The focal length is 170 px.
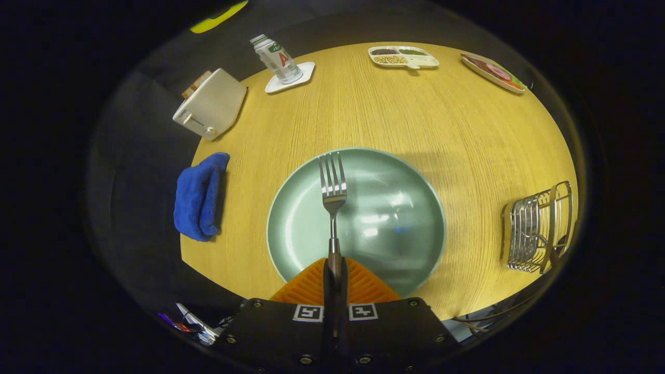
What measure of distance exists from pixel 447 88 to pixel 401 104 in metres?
0.12

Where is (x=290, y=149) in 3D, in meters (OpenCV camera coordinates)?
(-0.074, -0.074, 0.253)

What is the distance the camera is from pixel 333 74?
0.29 m

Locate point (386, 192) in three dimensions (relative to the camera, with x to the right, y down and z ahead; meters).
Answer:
(0.056, 0.003, 0.186)

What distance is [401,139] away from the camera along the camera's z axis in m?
0.20

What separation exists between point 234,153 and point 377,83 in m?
0.33

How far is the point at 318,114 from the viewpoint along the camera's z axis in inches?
10.22

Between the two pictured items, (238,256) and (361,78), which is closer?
(238,256)

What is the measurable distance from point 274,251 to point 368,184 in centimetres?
15.3

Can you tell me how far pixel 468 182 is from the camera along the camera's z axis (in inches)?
6.32

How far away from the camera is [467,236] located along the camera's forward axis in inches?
5.66

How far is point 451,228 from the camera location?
154 mm

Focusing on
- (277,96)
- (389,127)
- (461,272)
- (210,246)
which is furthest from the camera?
(277,96)

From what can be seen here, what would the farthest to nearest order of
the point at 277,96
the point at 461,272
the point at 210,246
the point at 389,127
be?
the point at 277,96 → the point at 210,246 → the point at 389,127 → the point at 461,272

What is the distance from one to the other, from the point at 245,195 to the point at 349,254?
0.664 ft

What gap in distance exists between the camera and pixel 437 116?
0.639ft

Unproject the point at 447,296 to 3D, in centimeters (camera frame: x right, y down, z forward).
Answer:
(13.3, 14.7, 12.5)

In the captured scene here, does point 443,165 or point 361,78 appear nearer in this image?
point 443,165

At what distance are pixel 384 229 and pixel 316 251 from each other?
8.7 centimetres

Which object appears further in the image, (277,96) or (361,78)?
(277,96)

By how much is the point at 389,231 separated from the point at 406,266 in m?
0.05

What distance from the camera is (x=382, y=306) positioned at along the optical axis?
0.197 feet

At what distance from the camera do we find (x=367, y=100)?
0.24 meters
